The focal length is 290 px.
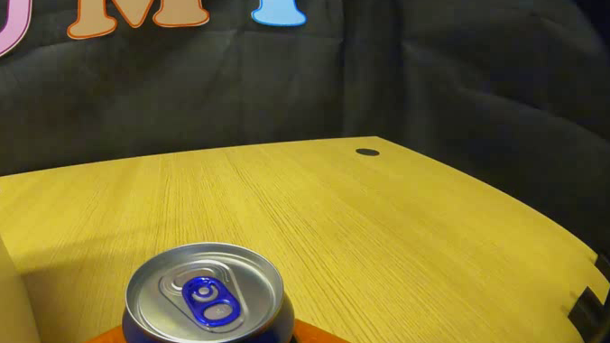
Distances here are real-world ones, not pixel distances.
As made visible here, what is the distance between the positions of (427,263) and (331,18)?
0.68 m

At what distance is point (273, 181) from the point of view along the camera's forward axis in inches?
17.26

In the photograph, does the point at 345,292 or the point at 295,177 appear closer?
the point at 345,292

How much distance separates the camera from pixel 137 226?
0.28m

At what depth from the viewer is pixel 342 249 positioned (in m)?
0.28

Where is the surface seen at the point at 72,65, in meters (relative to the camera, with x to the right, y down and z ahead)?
(-0.467, -0.282, 0.421)

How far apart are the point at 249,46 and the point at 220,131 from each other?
25.5 cm

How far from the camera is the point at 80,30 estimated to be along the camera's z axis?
0.40m

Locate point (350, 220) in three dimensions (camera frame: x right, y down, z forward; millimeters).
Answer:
(57, 65, 339)

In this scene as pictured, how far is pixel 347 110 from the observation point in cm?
74.1

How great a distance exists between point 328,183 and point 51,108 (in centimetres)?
60.2

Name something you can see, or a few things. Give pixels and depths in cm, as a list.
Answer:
- bench [360, 226]: 32.9 cm
- pop can [205, 329]: 7.6 cm

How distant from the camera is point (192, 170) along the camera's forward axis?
0.47 meters

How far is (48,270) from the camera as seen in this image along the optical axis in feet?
0.58

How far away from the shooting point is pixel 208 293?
0.291 ft

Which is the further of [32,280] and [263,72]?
[263,72]

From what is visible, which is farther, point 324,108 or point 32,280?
point 324,108

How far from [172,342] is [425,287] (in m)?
0.23
